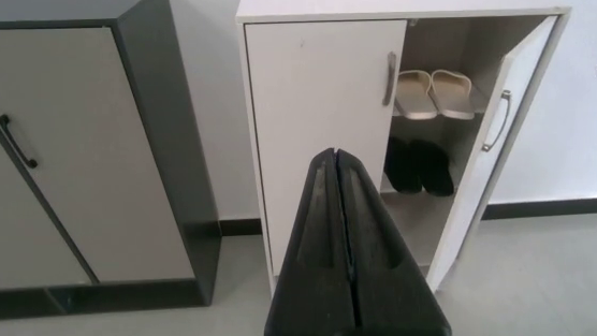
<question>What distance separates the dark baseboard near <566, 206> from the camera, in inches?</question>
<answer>50.1 in</answer>
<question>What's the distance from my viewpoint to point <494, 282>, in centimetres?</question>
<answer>107.5 cm</answer>
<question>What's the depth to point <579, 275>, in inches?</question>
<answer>43.0 in</answer>
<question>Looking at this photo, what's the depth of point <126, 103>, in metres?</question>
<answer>0.601 m</answer>
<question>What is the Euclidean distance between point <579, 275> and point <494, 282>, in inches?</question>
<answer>11.1 in</answer>
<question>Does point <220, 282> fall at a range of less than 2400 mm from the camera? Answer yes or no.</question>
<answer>yes</answer>
